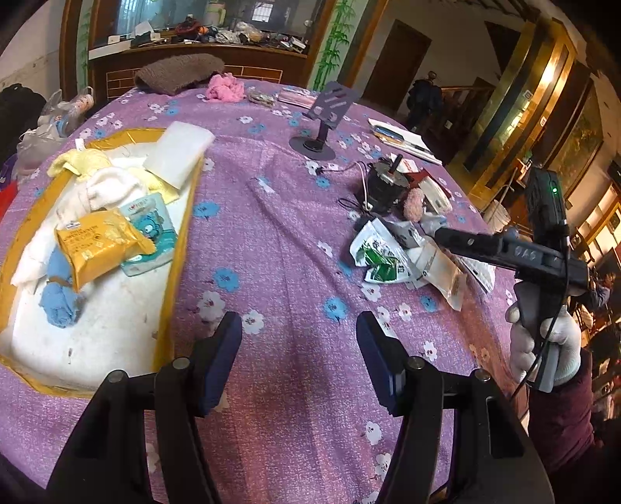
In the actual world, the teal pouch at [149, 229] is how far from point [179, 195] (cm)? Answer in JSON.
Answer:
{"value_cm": 6.4}
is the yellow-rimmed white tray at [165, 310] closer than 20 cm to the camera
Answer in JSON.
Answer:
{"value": true}
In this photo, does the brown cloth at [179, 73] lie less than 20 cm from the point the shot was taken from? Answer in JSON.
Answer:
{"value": false}
